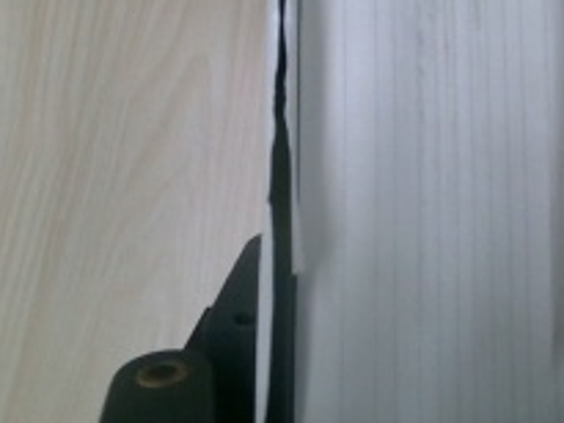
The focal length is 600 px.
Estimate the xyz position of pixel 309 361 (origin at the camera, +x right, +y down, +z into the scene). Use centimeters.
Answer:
(0.4, 1.9, 7.3)

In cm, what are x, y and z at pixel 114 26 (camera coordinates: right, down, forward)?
(-8.1, -9.1, 30.9)

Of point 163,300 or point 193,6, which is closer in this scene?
point 163,300

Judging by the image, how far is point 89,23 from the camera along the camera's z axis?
0.31 metres

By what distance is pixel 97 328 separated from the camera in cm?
28.3

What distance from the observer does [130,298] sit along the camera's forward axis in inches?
11.15

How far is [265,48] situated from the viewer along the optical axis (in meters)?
0.30

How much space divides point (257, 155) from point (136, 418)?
22.5 centimetres

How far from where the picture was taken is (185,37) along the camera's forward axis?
0.993 feet

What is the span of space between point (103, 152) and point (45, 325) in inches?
3.32

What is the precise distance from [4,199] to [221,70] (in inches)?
4.69

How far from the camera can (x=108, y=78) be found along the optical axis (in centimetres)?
30.4

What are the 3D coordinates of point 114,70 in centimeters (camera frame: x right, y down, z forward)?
(-8.0, -6.8, 30.4)

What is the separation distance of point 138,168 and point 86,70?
57mm

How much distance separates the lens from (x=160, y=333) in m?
0.28

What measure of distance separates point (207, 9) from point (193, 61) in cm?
2.8

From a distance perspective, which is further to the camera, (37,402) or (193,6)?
(193,6)

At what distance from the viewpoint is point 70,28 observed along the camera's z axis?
31.1 centimetres

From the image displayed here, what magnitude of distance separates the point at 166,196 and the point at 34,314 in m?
0.08

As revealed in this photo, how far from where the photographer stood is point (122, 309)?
28.3 cm
